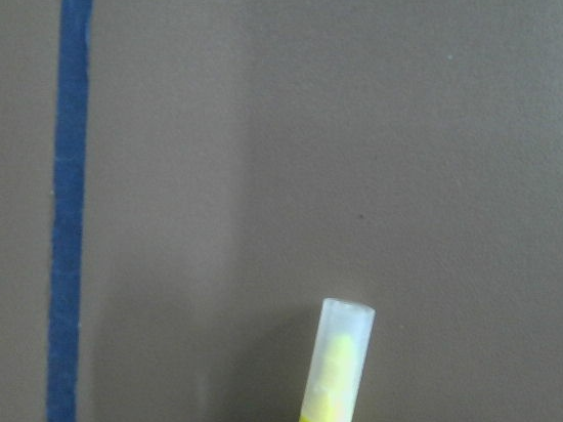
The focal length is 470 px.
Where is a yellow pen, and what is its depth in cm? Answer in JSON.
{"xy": [345, 322], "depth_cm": 14.4}
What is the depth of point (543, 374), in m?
0.152
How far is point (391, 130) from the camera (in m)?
0.149
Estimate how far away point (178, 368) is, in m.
0.154
